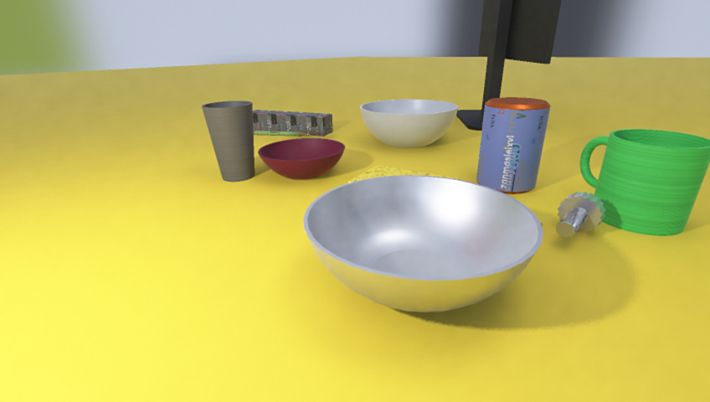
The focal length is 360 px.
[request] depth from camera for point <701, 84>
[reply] 1.473 m
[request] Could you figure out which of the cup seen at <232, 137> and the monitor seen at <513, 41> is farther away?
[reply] The monitor
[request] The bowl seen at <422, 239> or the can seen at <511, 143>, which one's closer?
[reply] The bowl
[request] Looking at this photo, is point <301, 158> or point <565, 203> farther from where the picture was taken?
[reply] Point <301, 158>
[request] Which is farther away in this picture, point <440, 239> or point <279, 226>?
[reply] Point <279, 226>
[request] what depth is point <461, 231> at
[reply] 0.327 m
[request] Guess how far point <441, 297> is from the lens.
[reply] 0.207 m
